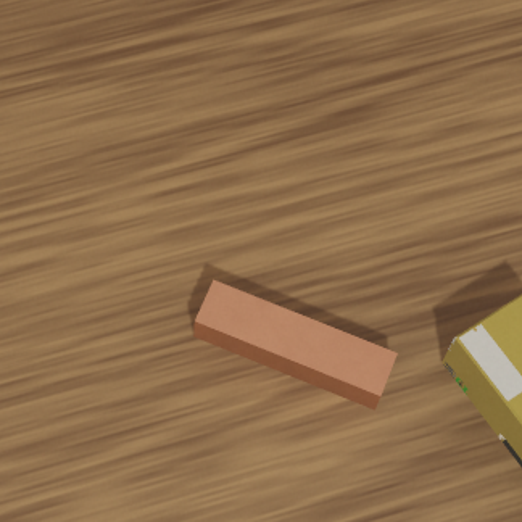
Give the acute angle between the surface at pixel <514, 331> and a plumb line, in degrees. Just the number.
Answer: 90
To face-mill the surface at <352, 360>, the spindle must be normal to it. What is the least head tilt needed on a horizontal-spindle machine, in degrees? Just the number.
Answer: 90
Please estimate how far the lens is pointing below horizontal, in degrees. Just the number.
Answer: 67
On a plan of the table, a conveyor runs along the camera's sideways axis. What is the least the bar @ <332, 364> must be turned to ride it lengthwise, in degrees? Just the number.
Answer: 22
